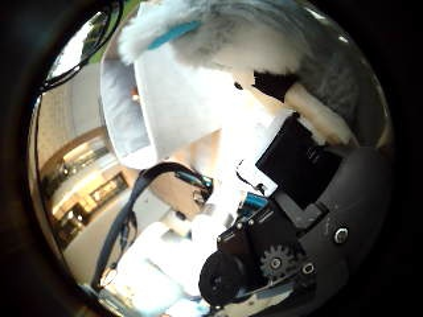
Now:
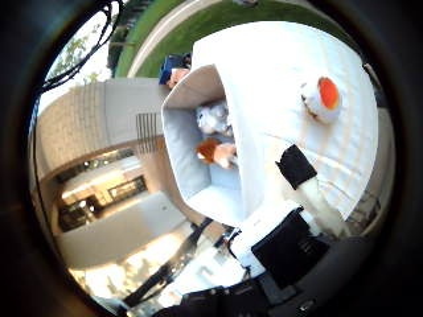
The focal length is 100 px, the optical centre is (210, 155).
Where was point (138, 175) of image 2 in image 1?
[116, 172]
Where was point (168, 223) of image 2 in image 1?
[154, 216]
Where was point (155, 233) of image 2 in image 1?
[142, 228]
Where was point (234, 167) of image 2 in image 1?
hidden
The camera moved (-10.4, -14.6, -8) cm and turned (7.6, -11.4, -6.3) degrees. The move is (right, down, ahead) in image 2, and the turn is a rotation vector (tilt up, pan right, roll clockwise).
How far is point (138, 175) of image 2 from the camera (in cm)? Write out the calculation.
Match in image 1: (116, 172)
Lens distortion: too large to triangulate
Depth ≈ 439.1 cm
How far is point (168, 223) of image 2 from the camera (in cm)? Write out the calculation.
Match in image 1: (154, 216)
Lens distortion: too large to triangulate
Depth ≈ 275.2 cm
